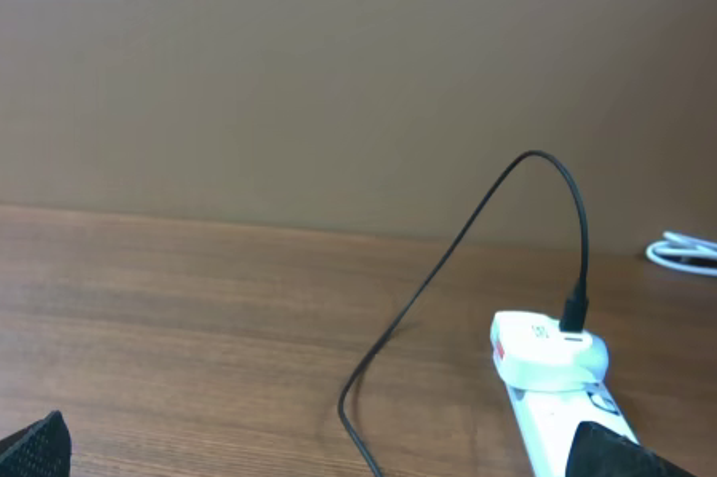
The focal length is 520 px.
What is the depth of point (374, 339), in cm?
43.5
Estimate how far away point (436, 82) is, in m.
0.548
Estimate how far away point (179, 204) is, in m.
0.648
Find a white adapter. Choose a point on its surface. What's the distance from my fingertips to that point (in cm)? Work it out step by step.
Where the fingertips would meet: at (317, 447), depth ≈ 9.5 cm
White adapter: at (550, 361), depth ≈ 33.3 cm
Forward = object depth - fingertip depth = 33.3 - 9.5 = 23.8 cm
Right of the fingertips ≈ 15.0 cm
Down from the fingertips ≈ 3.3 cm
Total distance = √(forward² + right² + down²) = √(23.8² + 15.0² + 3.3²) = 28.3 cm
